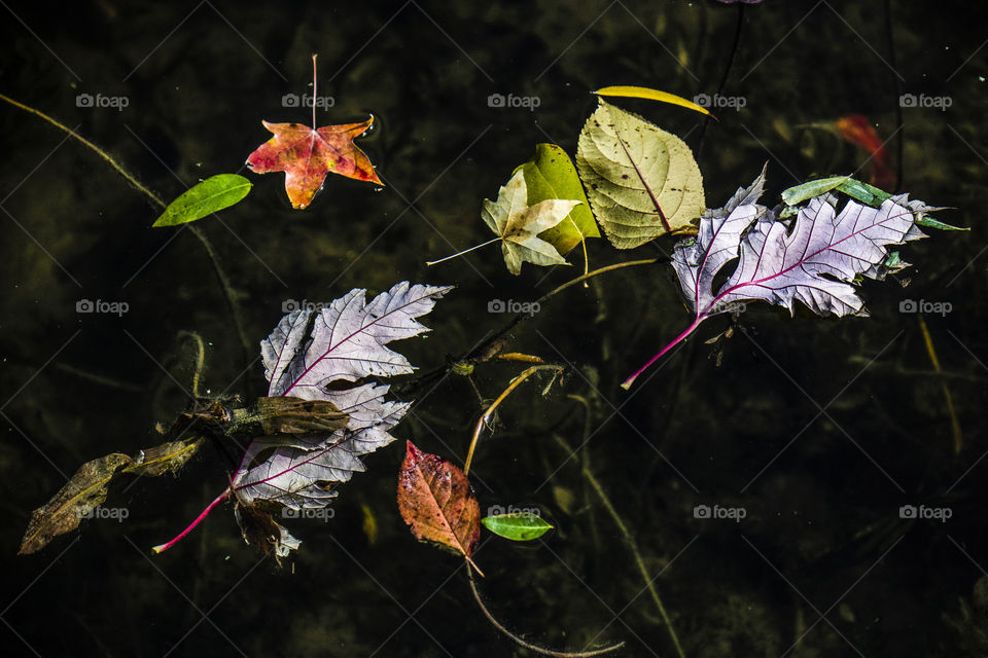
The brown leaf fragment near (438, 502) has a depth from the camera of 33.7cm.
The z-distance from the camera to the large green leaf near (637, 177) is 33.0cm.
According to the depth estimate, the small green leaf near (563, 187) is 33.8cm from the camera.
